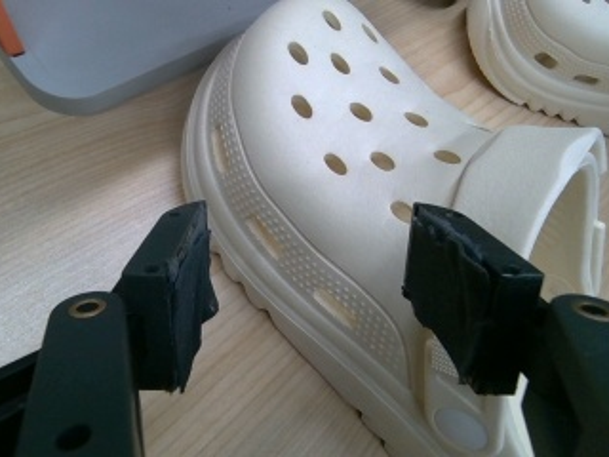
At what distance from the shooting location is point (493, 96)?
0.304m

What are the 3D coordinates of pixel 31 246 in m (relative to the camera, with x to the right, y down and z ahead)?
(-0.106, 0.007, 0.150)

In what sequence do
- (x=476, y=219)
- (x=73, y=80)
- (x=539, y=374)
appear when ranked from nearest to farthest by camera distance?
(x=539, y=374) → (x=476, y=219) → (x=73, y=80)

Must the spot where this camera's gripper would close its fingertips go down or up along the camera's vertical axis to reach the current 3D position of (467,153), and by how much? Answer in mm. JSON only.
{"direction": "up", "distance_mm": 27}

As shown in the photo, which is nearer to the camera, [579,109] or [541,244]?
[541,244]

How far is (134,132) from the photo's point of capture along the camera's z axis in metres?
0.184

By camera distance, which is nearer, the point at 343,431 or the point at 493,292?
the point at 493,292

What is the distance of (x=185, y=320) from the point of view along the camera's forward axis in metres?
0.079

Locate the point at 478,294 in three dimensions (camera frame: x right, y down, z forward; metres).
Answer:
(0.031, 0.012, 0.078)

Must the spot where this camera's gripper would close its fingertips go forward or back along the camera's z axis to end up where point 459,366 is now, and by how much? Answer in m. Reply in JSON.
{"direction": "back", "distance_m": 0.028}

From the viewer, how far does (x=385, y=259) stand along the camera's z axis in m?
0.136

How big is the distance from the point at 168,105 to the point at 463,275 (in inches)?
6.49

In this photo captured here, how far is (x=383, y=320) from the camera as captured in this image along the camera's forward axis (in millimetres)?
139

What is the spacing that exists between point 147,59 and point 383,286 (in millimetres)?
151

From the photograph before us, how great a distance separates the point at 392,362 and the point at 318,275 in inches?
1.53

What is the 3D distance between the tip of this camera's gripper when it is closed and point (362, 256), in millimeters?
32

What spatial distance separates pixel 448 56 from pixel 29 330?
0.300 m

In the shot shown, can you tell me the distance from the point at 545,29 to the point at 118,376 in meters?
0.331

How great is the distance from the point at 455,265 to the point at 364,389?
94 millimetres

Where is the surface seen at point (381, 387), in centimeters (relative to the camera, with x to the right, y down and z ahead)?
(2.8, 5.8, 15.3)

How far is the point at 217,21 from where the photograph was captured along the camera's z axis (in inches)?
8.54

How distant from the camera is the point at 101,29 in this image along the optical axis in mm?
187

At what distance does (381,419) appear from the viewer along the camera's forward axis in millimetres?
164

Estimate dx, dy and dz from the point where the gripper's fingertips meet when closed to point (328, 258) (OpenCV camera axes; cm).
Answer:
(0.8, 0.8, 2.9)

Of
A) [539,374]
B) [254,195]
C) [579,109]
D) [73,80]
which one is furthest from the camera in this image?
[579,109]

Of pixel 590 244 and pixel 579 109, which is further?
pixel 579 109

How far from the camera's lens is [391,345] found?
5.56 inches
